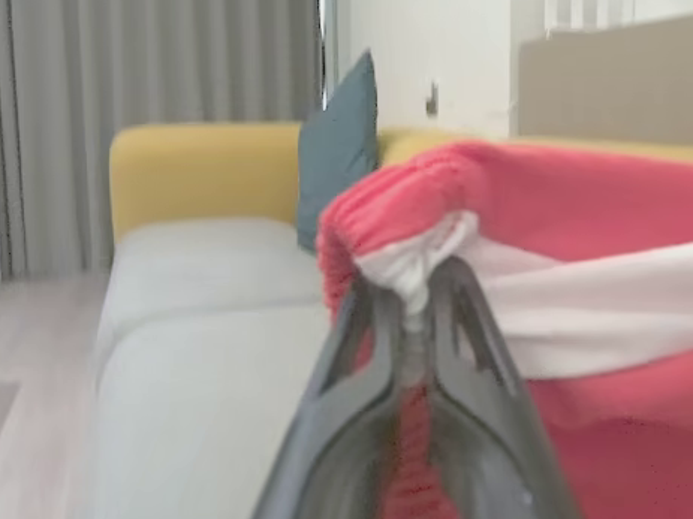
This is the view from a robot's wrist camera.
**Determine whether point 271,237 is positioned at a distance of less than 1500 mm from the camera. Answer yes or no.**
no

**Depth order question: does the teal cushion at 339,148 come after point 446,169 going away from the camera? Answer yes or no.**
yes

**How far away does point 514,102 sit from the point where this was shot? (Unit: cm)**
172.5 cm

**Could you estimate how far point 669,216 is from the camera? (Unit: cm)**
11.9 cm

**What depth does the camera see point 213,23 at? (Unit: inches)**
132.1 in

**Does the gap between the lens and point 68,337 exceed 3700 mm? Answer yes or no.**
no

